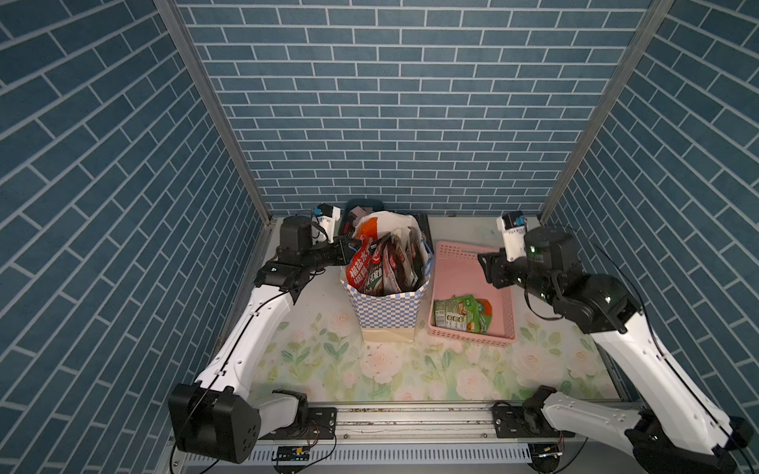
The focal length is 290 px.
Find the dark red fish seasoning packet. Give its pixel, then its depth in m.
(417, 256), 0.798 m
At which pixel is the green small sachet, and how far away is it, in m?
(469, 313), 0.907 m
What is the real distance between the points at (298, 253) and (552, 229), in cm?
45.9
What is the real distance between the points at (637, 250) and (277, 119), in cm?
114.5
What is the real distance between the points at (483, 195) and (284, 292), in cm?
92.3
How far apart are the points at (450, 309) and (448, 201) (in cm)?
48.7
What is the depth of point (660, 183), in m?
0.727
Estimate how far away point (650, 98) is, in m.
0.758
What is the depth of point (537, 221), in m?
1.239
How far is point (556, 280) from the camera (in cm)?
44.1
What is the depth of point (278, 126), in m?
0.967
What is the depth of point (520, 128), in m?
0.982
